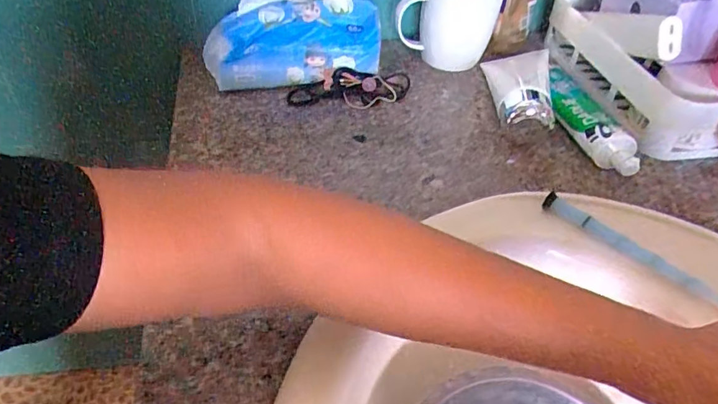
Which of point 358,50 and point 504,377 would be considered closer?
point 504,377

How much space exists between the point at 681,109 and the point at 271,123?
1.256ft

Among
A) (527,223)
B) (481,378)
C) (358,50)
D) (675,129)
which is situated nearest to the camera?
(481,378)

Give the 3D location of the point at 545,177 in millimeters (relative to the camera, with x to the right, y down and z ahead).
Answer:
(175, -24, 492)

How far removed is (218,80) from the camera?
0.547 meters

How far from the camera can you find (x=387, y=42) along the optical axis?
57.9 cm

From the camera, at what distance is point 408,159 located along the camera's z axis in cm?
48.6

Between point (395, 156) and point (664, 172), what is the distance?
24.9 cm

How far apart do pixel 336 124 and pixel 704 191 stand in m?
0.341

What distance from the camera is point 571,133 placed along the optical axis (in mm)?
496

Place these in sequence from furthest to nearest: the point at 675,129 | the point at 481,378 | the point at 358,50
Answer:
the point at 358,50 > the point at 675,129 > the point at 481,378

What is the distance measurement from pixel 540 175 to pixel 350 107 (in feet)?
0.666

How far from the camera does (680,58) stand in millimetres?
498

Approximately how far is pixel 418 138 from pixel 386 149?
0.037 m

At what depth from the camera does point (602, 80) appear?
0.607m

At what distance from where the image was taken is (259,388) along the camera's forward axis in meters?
0.318

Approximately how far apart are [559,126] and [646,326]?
273 mm

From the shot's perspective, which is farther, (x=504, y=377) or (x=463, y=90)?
(x=463, y=90)

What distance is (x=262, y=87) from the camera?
551mm

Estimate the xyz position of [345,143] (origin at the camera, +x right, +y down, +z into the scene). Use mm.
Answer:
(-15, -59, 497)

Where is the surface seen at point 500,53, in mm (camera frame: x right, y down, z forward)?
(171, -182, 622)

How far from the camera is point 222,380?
0.319m

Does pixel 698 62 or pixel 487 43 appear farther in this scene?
pixel 487 43
